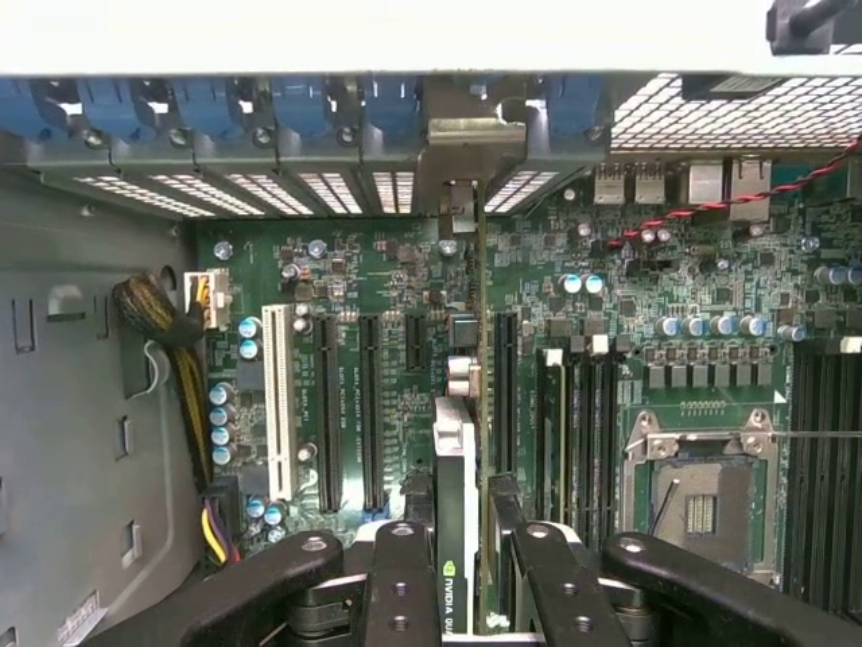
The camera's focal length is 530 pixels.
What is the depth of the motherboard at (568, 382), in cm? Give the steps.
True size: about 28.5 cm
Edges: (209, 378), (816, 385)
Size in the image = sqrt((816 - 209)^2 + (385 - 378)^2) = 607 px
Depth = focal length * true size / size in the image = 530 * 28.5 / 607 = 24.9 cm
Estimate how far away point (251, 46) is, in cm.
8.7
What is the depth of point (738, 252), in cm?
24.7
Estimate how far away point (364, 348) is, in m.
0.237
